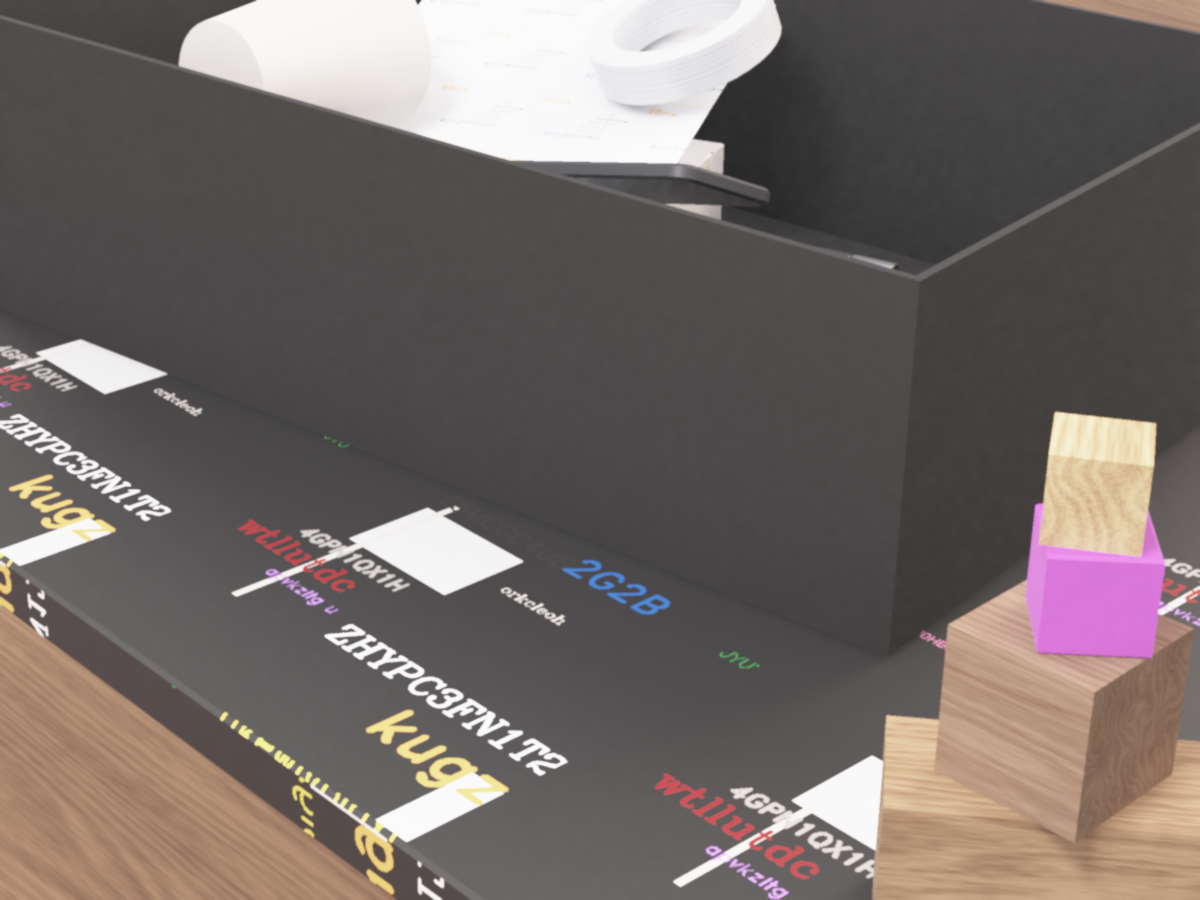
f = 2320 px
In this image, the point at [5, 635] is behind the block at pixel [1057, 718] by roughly 184 cm.
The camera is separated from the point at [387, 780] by 89 cm.
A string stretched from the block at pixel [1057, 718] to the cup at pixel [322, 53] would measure 61 cm.
